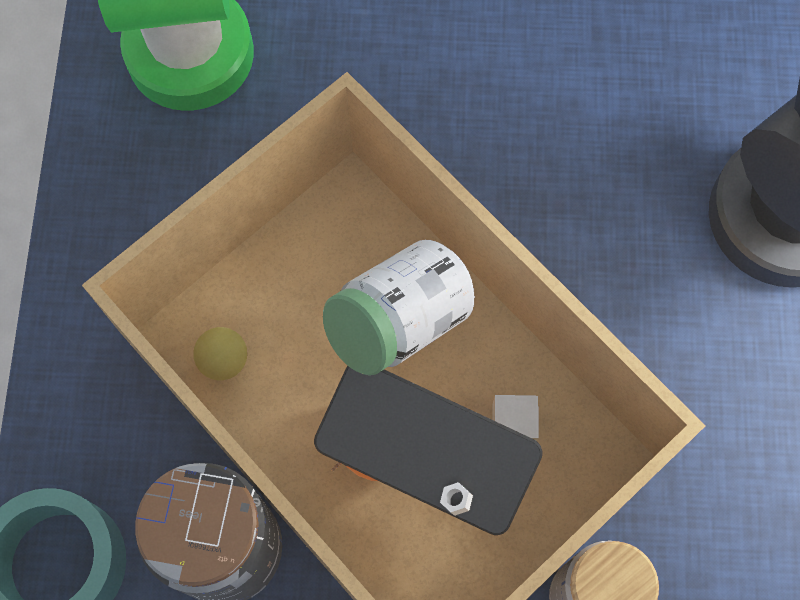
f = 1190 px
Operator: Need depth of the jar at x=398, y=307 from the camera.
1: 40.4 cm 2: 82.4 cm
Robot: 2
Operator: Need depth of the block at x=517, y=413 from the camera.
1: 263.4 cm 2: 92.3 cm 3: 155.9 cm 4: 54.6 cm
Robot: 2
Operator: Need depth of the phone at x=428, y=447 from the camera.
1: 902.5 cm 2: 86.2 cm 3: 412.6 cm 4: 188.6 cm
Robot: 2
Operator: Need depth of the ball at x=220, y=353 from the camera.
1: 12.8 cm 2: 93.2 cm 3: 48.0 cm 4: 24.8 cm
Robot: 2
